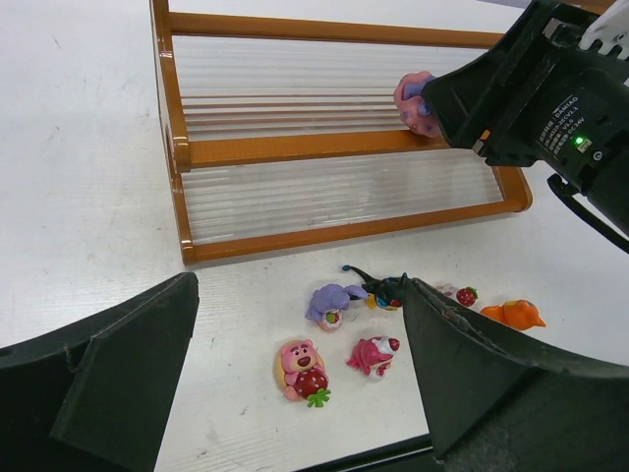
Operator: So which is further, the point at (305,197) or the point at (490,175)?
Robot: The point at (490,175)
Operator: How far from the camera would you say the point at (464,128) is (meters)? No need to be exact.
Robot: 0.27m
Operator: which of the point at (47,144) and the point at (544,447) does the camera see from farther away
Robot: The point at (47,144)
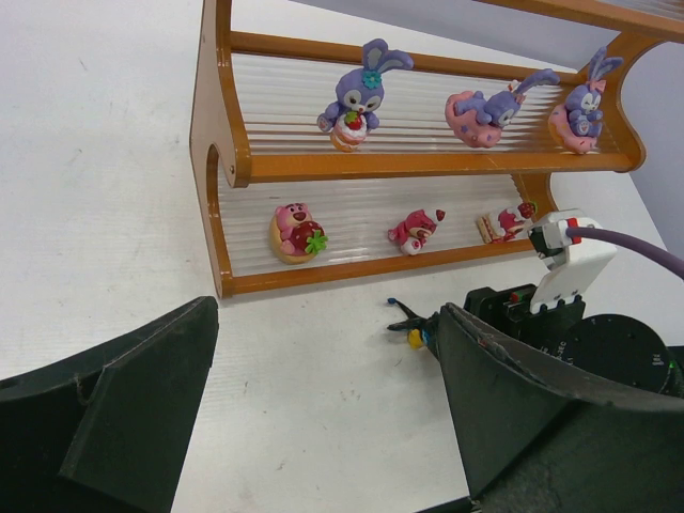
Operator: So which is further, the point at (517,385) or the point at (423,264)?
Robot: The point at (423,264)
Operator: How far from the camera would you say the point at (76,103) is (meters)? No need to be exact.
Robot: 0.44m
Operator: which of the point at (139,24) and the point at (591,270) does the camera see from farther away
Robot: The point at (139,24)
